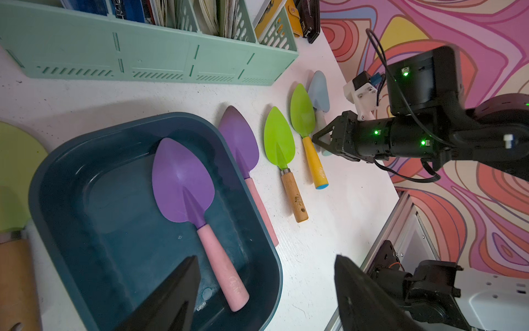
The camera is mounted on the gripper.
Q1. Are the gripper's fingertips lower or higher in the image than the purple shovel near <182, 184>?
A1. lower

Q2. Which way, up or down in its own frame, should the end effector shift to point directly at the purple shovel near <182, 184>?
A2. down

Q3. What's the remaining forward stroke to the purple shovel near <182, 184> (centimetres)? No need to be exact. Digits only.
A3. 14

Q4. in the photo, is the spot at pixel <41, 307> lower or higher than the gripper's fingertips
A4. lower

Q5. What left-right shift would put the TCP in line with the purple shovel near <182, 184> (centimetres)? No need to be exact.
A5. left by 11

